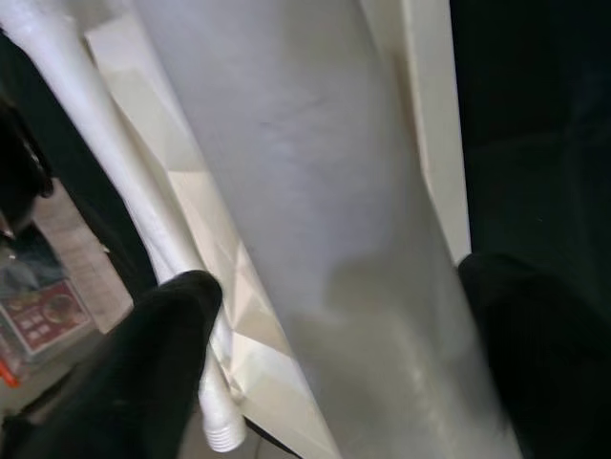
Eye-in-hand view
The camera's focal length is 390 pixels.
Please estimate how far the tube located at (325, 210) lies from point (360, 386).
3.5 centimetres

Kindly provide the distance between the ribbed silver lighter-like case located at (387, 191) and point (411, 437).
no ribbed silver lighter-like case visible

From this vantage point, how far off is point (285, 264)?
7.1 centimetres

